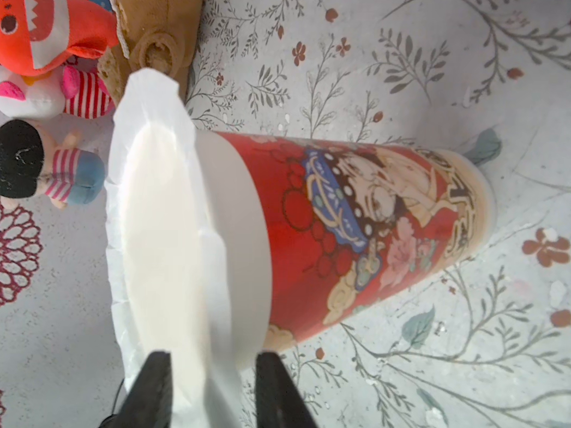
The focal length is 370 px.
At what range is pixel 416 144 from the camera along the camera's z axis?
238 millimetres

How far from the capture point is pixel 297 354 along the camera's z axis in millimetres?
348

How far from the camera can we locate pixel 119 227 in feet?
0.501

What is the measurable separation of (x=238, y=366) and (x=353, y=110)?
0.670 ft

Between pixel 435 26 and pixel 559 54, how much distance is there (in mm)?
60

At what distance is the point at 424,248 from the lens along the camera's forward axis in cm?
16.6

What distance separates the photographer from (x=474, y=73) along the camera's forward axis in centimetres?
20.9

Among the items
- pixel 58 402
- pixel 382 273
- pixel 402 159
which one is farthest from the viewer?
pixel 58 402

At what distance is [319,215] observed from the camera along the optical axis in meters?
0.121

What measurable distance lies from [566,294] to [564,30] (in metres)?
0.109

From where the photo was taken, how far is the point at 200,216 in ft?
0.302

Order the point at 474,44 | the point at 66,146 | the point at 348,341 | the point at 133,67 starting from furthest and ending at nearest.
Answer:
1. the point at 66,146
2. the point at 133,67
3. the point at 348,341
4. the point at 474,44

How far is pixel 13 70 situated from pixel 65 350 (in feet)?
1.659

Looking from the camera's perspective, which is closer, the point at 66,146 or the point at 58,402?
the point at 66,146

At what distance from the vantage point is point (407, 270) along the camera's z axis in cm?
16.0

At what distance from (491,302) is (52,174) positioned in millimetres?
537

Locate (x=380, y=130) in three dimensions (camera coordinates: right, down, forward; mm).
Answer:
(60, -53, 254)

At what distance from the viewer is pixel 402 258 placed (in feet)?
0.506

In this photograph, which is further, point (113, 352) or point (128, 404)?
point (113, 352)

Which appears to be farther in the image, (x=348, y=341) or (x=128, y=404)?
(x=348, y=341)

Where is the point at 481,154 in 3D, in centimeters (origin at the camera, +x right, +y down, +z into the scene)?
(9.9, -3.1, 21.3)

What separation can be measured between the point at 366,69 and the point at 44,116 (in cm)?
47.7

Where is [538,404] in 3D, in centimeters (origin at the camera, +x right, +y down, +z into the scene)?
(11.6, 8.2, 21.4)
